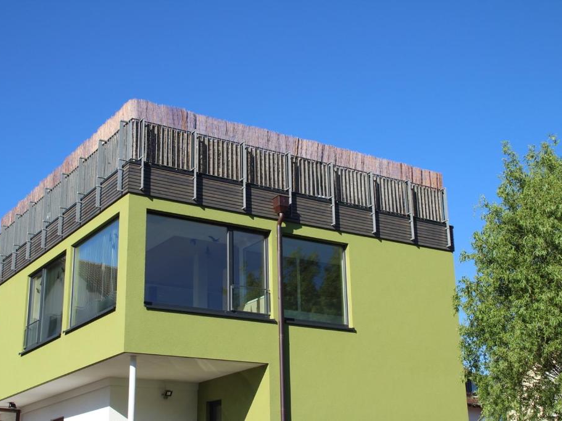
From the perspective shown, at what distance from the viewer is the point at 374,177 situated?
1804 cm

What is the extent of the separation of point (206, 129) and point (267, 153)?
1.46 m

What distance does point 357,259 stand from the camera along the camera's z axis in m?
17.0

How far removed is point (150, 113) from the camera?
15.4 m

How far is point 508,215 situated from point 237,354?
21.8 ft

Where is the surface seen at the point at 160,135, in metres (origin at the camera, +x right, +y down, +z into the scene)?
(-2.42, -1.50, 15.12)

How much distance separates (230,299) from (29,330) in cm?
602

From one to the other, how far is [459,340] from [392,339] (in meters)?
2.04

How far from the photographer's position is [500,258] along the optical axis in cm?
1632

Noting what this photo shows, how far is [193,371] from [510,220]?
7.57m

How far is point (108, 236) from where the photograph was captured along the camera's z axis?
49.2ft

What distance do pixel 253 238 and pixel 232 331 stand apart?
6.90 feet

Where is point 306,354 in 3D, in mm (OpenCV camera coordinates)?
(520, 2959, 15504)

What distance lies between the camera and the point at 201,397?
55.5ft

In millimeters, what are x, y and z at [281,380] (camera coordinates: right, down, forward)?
(0, 3353, 14877)

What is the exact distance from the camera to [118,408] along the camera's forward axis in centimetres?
1583

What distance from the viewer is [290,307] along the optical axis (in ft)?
51.5

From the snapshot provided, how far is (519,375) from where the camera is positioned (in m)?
15.6
